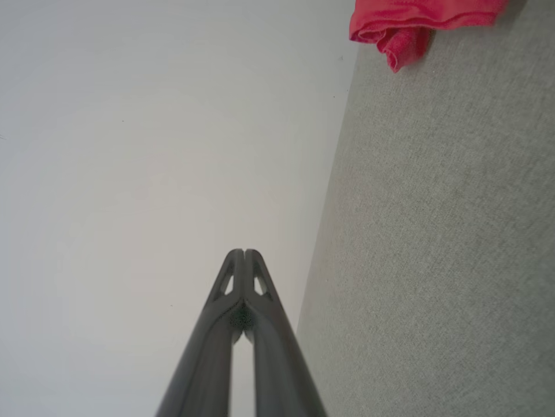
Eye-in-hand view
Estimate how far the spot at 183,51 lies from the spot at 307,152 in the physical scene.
They're about 30.8 centimeters apart.

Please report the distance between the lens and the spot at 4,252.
Maybe 55.4 centimeters.

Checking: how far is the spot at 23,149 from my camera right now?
Approximately 51.1 centimeters.

